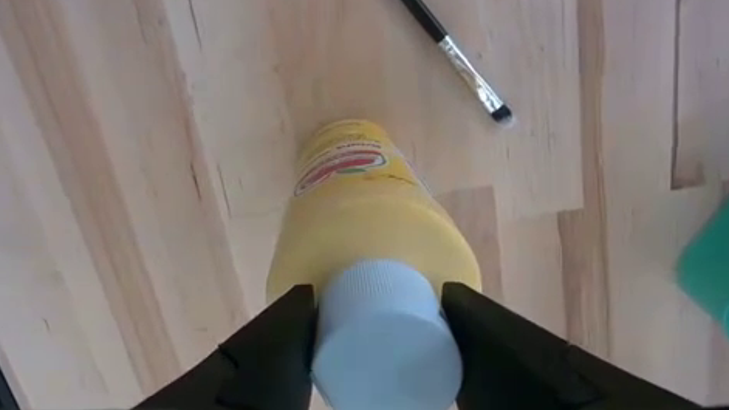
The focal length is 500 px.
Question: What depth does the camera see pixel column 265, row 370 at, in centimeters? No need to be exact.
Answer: 7

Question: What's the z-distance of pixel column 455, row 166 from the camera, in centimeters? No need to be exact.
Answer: 24

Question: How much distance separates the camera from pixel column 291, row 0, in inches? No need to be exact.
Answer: 9

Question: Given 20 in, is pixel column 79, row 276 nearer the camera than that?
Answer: Yes.

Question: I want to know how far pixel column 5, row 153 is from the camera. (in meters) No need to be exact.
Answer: 0.23

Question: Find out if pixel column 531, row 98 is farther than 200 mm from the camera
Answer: Yes.

